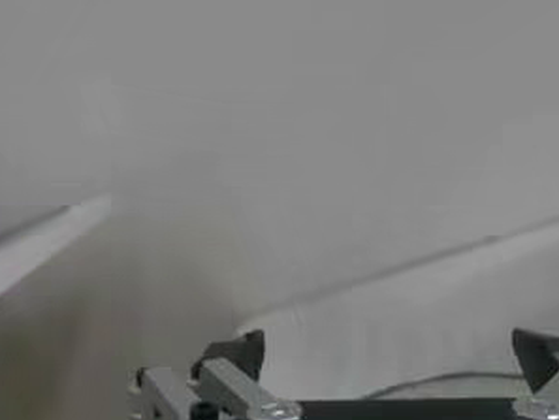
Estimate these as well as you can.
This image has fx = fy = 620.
How far into the scene is pixel <147, 21>, counting from the camera? Report lengths in cm. Answer in JSON.
Answer:
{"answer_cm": 70}
Say the depth of pixel <170, 144>. Report lengths in cm. Answer in JSON.
Answer:
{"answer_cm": 74}
Guess how far pixel <151, 64> is from the lens. Report lengths in cm. Answer in JSON.
Answer:
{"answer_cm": 72}
For pixel <454, 208> and pixel <322, 366>, how much farther from the camera is the first? Report lengths in cm. Answer in JSON.
Answer:
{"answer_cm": 11}
Tell me if pixel <339, 390> is farther away than pixel <234, 83>. Answer in JSON.
Answer:
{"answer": false}
How far is pixel <147, 21> away from pixel <339, 390>? Report lengths in cm. Answer in JSON.
Answer:
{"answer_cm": 45}
